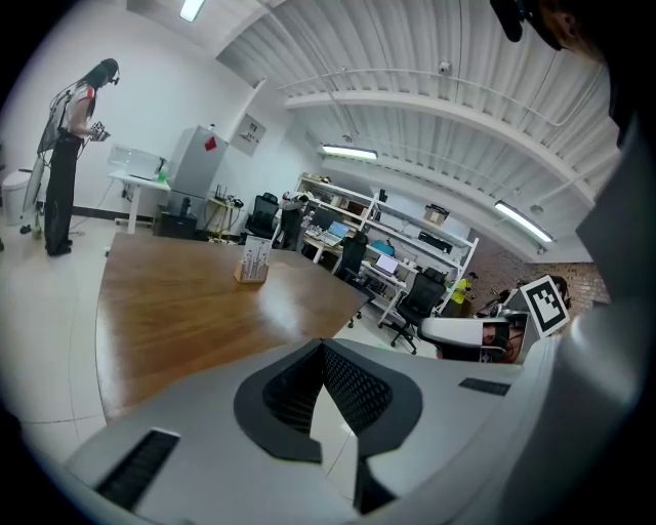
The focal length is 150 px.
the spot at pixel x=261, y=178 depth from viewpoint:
266.9 centimeters
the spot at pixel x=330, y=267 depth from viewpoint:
315.7 centimeters
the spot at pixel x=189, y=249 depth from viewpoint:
44.4 centimeters
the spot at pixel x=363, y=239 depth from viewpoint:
214.3 centimeters
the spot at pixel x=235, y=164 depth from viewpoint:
210.8 centimeters
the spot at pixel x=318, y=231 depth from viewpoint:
280.0 centimeters
